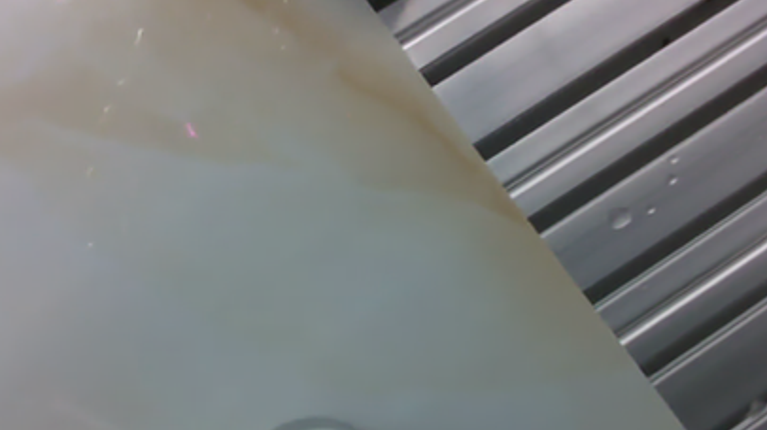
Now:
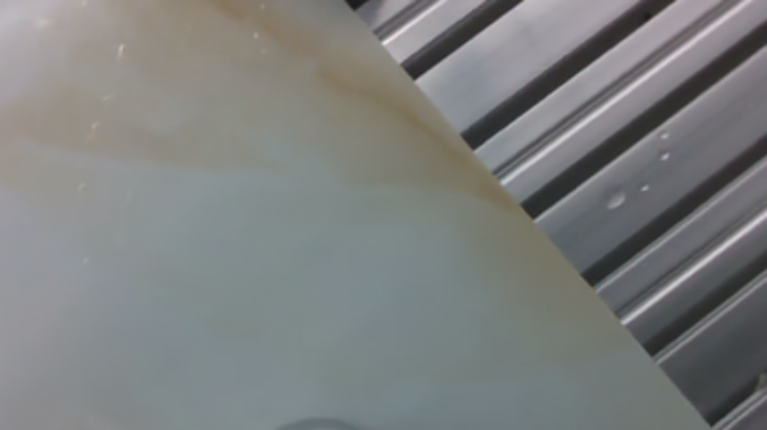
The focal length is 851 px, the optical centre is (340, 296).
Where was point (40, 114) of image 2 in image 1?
[53, 91]
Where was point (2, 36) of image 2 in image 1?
[19, 10]
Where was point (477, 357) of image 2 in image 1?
[475, 367]
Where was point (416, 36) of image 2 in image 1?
[437, 43]
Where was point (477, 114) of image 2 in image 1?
[491, 125]
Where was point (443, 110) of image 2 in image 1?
[457, 118]
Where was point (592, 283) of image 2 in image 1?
[593, 301]
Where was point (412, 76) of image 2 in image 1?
[430, 82]
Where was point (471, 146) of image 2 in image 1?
[483, 156]
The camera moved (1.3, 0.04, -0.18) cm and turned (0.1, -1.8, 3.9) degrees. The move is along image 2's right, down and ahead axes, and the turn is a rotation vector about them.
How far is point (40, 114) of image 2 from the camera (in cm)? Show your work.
Match in image 1: (53, 91)
Lens distortion: small
Corrected for the turn = (53, 91) rotated by (-0.1, 1.8, -3.9) degrees = (70, 114)
Shift in x = 70 - 40 = 30 px
Pixels from centre = 70 - 340 = -270 px
Depth = (focal length * move right - pixels from centre * move ahead) / shift = (851 * 1.3 - (-270) * (-0.18)) / 30 = (1106.3 - 48.6) / 30 = 1057.7 / 30 = 35.3 cm
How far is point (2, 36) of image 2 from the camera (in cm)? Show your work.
Match in image 1: (19, 10)
Lens distortion: small
Corrected for the turn = (19, 10) rotated by (-0.1, 1.8, -3.9) degrees = (31, 36)
Shift in x = 31 - 2 = 29 px
Pixels from centre = 31 - 340 = -309 px
Depth = (focal length * move right - pixels from centre * move ahead) / shift = (851 * 1.3 - (-309) * (-0.18)) / 29 = (1106.3 - 55.62) / 29 = 1050.68 / 29 = 36.2 cm
